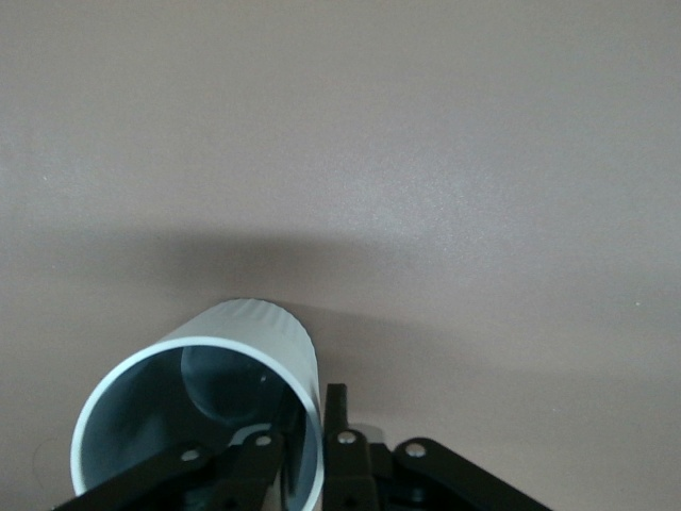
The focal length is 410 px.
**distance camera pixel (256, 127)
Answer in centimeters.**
Somewhere near 21.1 cm.

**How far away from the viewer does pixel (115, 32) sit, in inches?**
8.2 in.

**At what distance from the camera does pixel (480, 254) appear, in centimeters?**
It's about 21.7 cm away.

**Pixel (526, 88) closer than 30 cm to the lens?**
Yes

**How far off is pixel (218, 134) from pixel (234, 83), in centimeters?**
~2.7 cm

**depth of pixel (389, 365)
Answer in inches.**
Close to 8.7 in.

